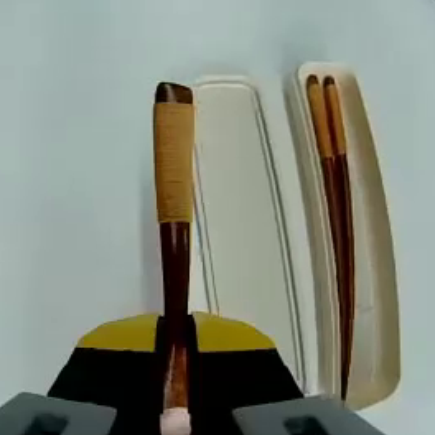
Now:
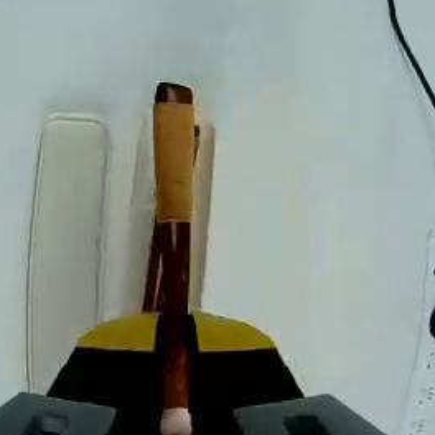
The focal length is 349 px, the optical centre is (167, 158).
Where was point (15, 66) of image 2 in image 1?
[122, 41]
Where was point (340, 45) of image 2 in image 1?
[397, 2]
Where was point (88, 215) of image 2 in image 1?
[256, 180]
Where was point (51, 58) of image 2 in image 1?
[162, 29]
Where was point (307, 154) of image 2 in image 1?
[409, 94]
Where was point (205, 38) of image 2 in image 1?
[299, 2]
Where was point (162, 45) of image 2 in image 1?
[266, 10]
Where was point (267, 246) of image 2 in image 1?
[408, 179]
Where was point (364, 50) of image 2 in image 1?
[414, 5]
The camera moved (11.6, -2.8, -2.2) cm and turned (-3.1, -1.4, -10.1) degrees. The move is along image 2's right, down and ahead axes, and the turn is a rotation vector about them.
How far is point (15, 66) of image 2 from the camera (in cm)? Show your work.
In image 1: (122, 41)
Lens distortion: too large to triangulate
Estimated depth ≈ 26.4 cm
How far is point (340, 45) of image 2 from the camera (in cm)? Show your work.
In image 1: (397, 2)
Lens distortion: too large to triangulate
Estimated depth ≈ 30.1 cm
